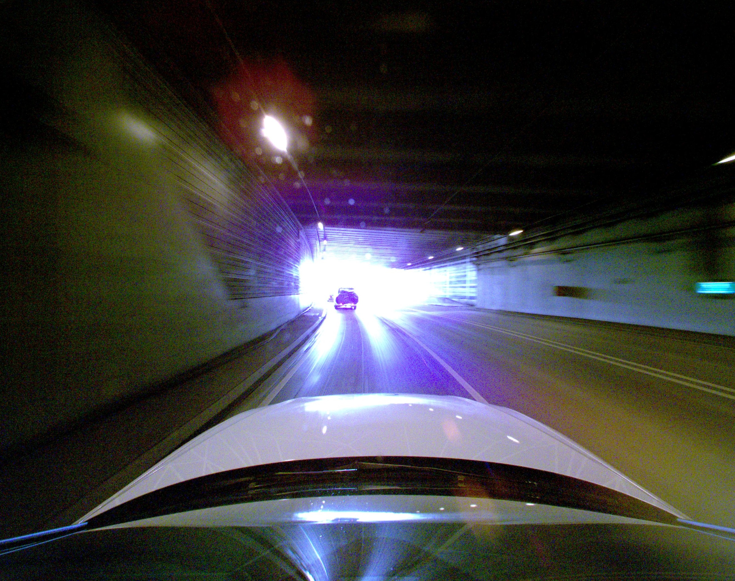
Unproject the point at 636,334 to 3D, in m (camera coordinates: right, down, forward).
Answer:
(8.01, 1.35, 8.34)

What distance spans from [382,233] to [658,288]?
1330 cm

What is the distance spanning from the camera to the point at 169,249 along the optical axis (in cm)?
446

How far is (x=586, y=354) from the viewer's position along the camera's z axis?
19.9 feet

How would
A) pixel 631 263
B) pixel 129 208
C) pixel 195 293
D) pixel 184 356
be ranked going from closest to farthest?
pixel 129 208 < pixel 184 356 < pixel 195 293 < pixel 631 263

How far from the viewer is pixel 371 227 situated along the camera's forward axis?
15.5 m

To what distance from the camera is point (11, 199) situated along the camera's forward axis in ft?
8.14

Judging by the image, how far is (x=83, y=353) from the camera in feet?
10.2

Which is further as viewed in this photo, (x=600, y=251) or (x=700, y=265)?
(x=600, y=251)

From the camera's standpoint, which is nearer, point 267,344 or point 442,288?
point 267,344

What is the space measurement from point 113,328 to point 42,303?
83 centimetres

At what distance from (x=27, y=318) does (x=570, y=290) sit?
16602 millimetres

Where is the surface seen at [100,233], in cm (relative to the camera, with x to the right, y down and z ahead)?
(-325, -65, 329)

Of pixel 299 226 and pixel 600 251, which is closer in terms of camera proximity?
pixel 600 251

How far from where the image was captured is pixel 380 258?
32258mm

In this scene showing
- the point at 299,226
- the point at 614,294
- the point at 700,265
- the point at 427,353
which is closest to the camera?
the point at 427,353

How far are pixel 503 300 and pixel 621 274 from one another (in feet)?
25.7

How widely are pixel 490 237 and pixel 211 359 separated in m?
18.2

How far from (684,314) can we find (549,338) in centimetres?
484

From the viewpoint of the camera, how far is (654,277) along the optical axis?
961 centimetres

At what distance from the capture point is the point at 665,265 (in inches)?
365

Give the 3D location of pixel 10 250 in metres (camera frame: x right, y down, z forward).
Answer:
(-3.24, -0.34, 2.46)

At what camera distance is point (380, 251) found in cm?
2614
